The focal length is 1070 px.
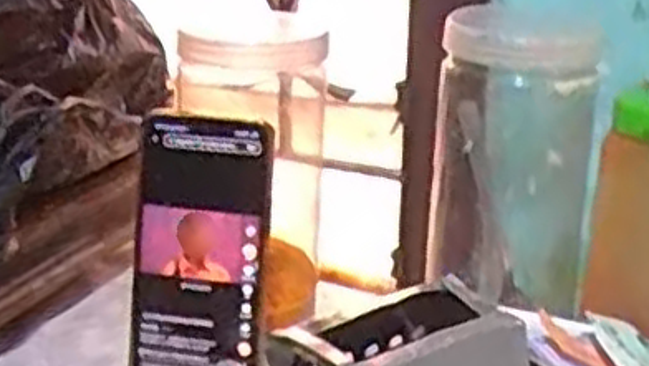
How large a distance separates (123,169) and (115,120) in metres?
0.038

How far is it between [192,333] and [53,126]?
15.2 cm

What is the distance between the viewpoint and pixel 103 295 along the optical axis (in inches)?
29.49

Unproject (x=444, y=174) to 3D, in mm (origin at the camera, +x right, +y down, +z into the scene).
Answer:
(74, -6, 675)

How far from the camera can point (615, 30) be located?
65.5 cm

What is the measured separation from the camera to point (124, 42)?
758mm

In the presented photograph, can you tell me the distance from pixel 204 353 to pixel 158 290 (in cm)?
4.5

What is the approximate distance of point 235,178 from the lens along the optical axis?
0.605 metres

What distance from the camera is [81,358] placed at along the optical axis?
668mm

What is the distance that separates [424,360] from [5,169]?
1.119 feet

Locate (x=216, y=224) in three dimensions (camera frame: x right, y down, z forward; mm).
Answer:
(-62, 23, 608)

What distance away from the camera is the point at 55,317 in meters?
0.706

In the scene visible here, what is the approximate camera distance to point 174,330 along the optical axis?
0.620 m

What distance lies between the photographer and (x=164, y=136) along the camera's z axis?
0.607 m

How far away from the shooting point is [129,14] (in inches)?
30.13

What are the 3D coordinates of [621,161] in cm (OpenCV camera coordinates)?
(16.6, -1.3, 61.6)

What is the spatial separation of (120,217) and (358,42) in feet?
0.711

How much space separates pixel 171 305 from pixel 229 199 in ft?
0.237
